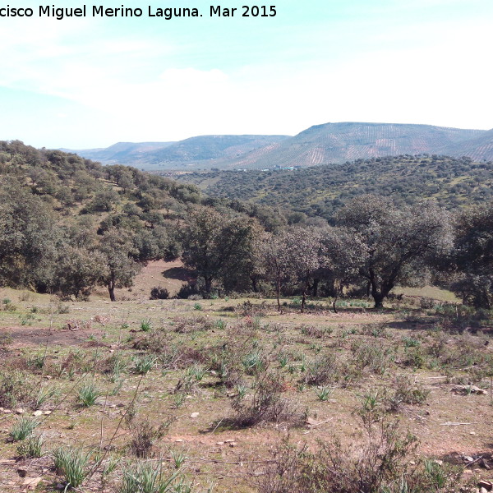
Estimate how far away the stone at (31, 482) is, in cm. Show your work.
Opposite edges: (21, 487), (41, 477)
True span ≈ 24.6 cm
Span in pixels = √((41 − 21)² + (487 − 477)²) = 22 px
Focal length ≈ 380 px
Depth = focal length × true span ÷ span in pixels = 380 × 24.6 ÷ 22 = 424.9 cm
